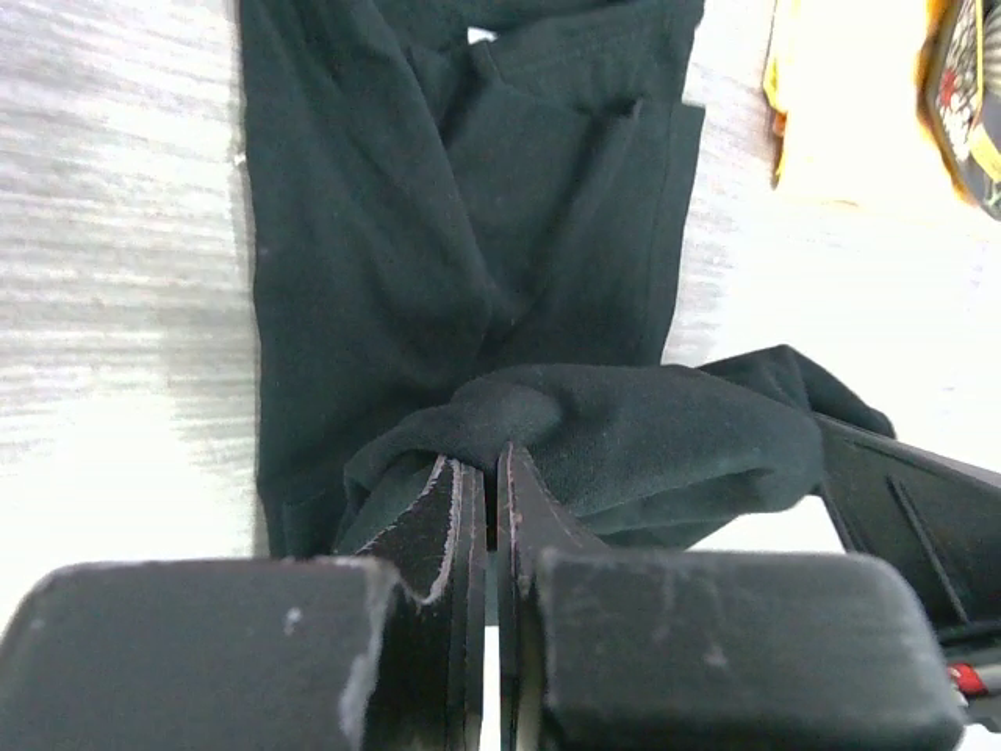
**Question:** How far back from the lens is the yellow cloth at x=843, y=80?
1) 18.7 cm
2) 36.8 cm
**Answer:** 2

